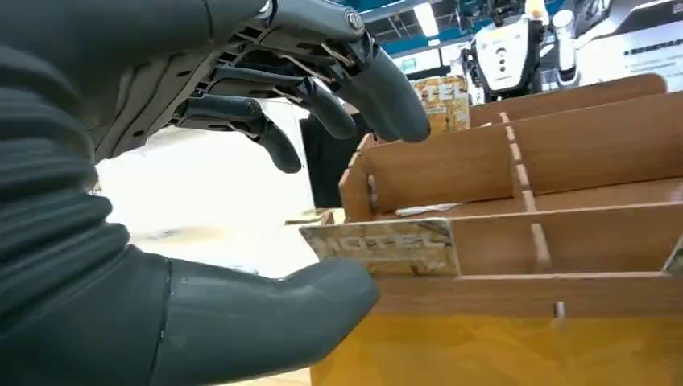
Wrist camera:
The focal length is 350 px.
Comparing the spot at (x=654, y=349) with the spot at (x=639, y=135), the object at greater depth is the spot at (x=639, y=135).
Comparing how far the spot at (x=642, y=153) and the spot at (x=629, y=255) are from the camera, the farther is the spot at (x=642, y=153).
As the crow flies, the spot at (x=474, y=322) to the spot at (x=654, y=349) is 58mm.
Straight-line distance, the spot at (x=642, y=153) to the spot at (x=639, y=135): 12mm.
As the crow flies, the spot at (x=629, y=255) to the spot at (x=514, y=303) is 59mm.
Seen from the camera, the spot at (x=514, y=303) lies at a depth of 133mm.
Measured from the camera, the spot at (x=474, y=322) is 140mm away.
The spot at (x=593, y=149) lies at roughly 227mm from the camera.
